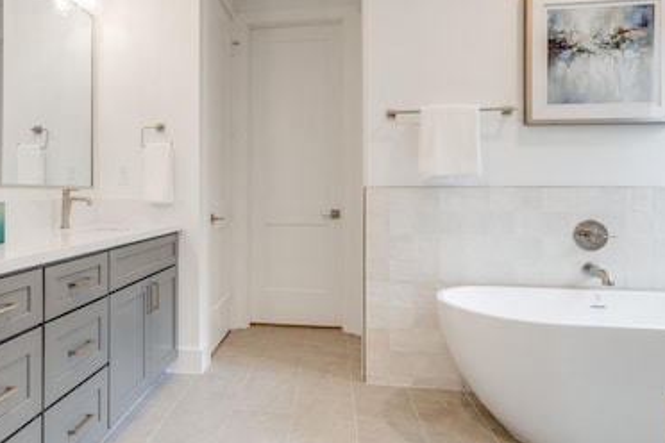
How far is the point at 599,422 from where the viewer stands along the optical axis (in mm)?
1977

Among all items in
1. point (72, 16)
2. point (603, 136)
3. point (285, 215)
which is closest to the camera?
point (72, 16)

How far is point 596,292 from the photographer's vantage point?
2.61m

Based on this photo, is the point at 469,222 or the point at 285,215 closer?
the point at 469,222

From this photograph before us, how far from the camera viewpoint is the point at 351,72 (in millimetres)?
3541

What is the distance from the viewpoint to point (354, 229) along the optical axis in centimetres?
357

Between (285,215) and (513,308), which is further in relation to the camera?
(285,215)

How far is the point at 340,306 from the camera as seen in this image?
3730 mm

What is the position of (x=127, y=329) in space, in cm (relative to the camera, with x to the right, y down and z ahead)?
(-86, 45, 193)

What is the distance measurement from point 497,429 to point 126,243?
1.76 meters

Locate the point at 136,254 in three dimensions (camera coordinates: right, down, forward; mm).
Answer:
(-862, 144, 2015)

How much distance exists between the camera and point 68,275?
4.78ft

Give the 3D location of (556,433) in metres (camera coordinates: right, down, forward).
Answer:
(0.80, 0.78, 2.03)

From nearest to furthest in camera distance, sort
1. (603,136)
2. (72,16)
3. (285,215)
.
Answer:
(72,16) → (603,136) → (285,215)

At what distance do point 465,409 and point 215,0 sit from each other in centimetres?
266

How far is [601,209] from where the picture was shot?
2.69m

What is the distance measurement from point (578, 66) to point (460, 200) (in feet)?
2.80

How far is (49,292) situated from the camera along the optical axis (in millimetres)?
1350

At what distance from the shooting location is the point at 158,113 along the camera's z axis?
255 centimetres

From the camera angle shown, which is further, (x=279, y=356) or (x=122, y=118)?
(x=279, y=356)

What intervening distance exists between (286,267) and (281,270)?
0.05 metres

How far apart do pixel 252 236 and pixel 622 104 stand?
93.5 inches

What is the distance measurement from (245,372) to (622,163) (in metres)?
2.22
